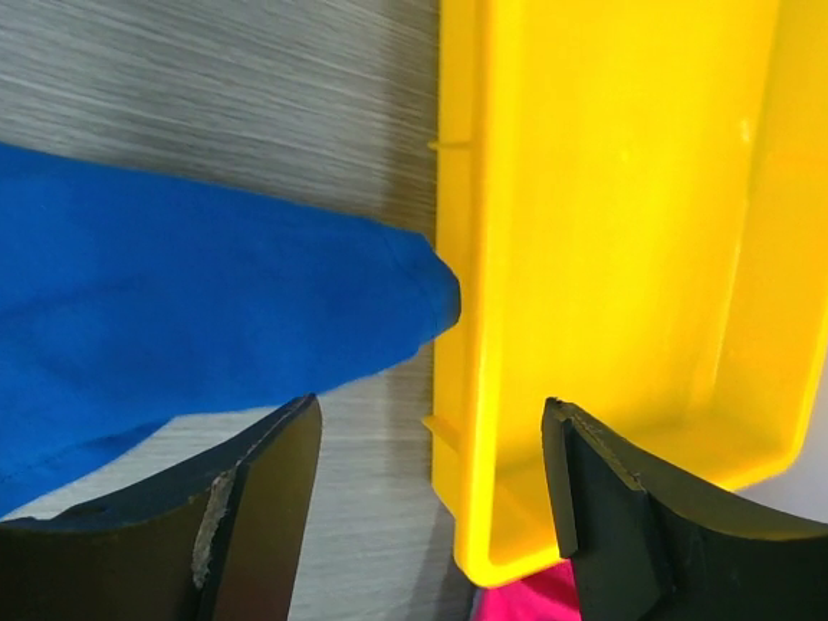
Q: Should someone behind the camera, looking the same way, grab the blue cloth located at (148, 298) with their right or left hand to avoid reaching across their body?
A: left
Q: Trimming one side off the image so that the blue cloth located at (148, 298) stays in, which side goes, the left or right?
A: right
